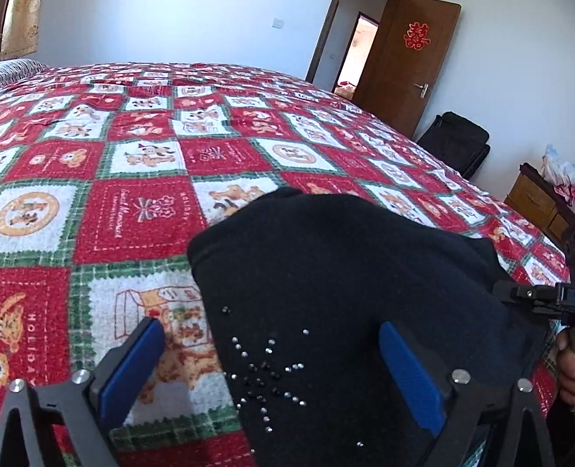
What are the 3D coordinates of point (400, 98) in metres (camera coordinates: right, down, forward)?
(1.065, -1.254, 2.086)

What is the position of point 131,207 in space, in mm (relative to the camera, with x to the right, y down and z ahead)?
(-101, -18, 151)

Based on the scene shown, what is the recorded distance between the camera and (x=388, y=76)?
2.154 metres

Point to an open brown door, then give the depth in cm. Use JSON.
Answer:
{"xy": [422, 59], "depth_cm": 177.7}

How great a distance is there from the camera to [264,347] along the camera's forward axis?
10.5cm

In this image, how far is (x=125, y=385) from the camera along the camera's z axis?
62 mm

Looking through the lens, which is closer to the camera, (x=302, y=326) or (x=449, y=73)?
(x=302, y=326)

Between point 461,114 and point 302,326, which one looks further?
point 461,114

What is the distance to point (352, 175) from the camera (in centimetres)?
32.1

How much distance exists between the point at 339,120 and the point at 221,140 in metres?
0.399

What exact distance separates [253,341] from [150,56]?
6.931ft

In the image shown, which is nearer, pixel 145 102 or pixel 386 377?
pixel 386 377

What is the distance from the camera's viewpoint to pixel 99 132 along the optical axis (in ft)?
0.749

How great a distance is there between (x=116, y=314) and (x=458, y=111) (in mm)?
2447

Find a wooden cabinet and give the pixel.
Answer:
(539, 201)

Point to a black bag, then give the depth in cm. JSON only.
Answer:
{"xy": [457, 141], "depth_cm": 168.2}

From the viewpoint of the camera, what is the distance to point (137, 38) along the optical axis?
1281 mm

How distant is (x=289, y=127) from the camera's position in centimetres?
40.4

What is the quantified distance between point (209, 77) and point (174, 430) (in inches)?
33.93

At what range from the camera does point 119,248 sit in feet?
0.404
